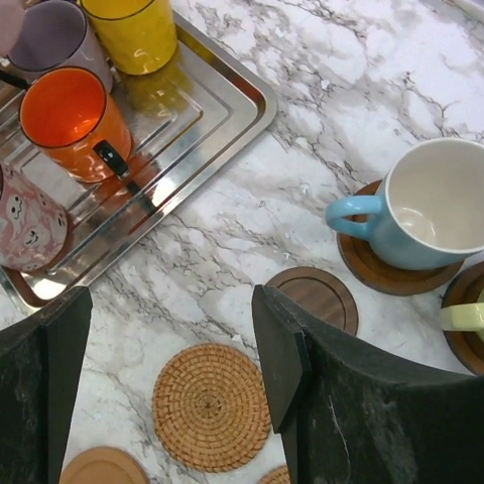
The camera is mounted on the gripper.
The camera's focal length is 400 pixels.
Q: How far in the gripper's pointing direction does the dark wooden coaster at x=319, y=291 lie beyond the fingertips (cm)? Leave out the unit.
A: 11
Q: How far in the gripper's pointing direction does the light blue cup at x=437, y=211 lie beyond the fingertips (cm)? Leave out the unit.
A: 15
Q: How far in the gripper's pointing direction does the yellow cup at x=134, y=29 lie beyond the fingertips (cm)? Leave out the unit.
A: 34
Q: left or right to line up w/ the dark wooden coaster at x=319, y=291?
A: right
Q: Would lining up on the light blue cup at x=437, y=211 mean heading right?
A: Yes.
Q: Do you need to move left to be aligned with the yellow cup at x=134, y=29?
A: Yes.
